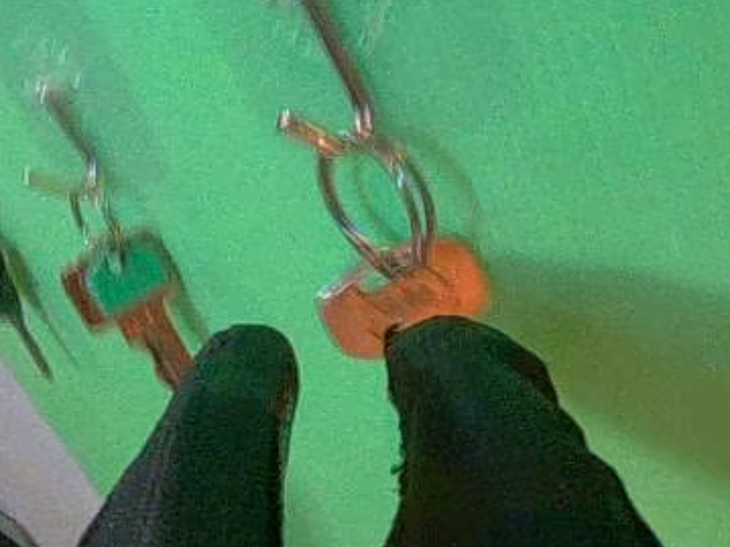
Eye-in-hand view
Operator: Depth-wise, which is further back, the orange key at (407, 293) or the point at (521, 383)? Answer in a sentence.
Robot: Comparing the point at (521, 383) and the orange key at (407, 293), the more distant object is the orange key at (407, 293).
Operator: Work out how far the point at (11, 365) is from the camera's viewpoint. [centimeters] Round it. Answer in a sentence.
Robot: The camera is separated from the point at (11, 365) by 35 centimeters.
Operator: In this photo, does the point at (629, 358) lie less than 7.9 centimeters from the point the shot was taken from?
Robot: nope
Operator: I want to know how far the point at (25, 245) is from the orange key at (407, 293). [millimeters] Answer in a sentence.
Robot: The straight-line distance between the point at (25, 245) and the orange key at (407, 293) is 162 millimeters.
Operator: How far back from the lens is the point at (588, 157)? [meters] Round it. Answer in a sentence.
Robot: The range from the camera to the point at (588, 157) is 0.11 meters.
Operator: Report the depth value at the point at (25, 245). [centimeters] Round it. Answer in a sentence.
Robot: Seen from the camera, the point at (25, 245) lies at a depth of 25 centimeters.
